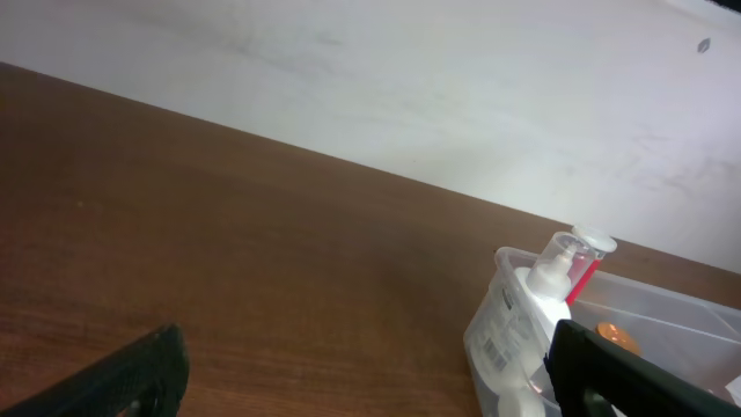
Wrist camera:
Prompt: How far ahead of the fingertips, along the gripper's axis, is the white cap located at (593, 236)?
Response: 18.4 cm

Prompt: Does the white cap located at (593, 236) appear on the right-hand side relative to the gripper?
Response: yes

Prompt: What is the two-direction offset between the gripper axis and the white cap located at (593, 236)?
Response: 17.5 cm right, then 7.7 cm down

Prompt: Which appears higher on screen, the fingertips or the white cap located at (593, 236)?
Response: the white cap located at (593, 236)

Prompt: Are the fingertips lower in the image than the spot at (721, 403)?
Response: no

